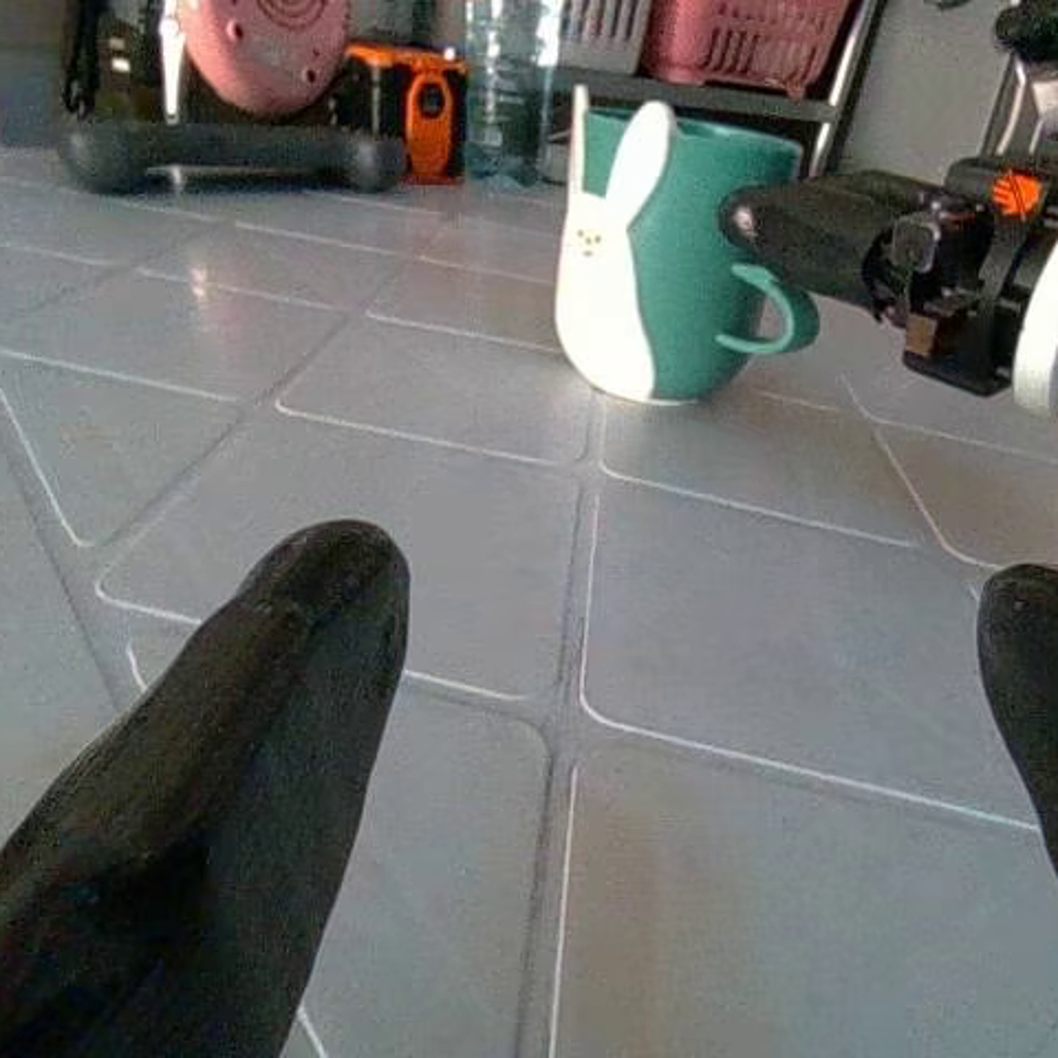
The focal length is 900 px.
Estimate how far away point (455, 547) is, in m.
0.23
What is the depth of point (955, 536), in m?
0.28
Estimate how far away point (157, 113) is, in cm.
61.9
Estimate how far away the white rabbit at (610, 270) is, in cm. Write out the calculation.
Actual span ≈ 8.7 cm
Edge pixels: (601, 386), (622, 135)
Span in pixels = √((622 − 601)² + (386 − 135)²) = 252 px
Depth = focal length × actual span / span in pixels = 900 × 8.7 / 252 = 31.1 cm
